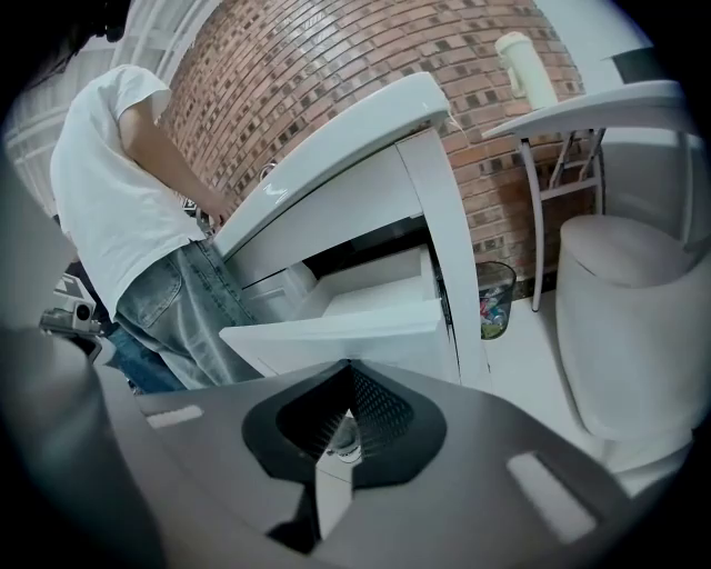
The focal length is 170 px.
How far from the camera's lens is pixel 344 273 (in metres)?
0.34

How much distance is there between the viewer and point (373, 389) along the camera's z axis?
0.08 m

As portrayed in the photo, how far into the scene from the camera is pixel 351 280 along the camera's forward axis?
0.34 meters

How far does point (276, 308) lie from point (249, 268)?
0.12 metres

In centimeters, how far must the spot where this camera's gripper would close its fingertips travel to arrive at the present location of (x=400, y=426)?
5.7

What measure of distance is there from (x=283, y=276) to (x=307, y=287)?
57 mm

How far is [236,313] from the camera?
0.32 metres

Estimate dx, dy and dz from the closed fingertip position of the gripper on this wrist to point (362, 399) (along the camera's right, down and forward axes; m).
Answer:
(0.011, 0.017, -0.021)

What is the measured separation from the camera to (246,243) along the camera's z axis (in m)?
0.34

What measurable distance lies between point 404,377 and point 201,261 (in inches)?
16.98

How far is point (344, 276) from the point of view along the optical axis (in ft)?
1.11

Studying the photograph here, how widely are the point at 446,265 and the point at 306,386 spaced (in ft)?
0.78

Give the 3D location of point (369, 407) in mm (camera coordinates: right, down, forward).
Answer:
(7, 71, 79)

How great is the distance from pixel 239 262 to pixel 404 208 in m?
0.40

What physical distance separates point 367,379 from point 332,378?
0.062ft

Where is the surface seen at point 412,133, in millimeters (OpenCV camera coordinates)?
(73, -185, 169)

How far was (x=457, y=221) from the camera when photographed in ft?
0.68

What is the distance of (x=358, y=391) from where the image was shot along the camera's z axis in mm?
90

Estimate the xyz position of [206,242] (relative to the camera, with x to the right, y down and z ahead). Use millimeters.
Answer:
(-352, -84, 313)

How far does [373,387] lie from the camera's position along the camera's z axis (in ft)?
0.25

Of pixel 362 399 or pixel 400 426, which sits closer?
pixel 400 426
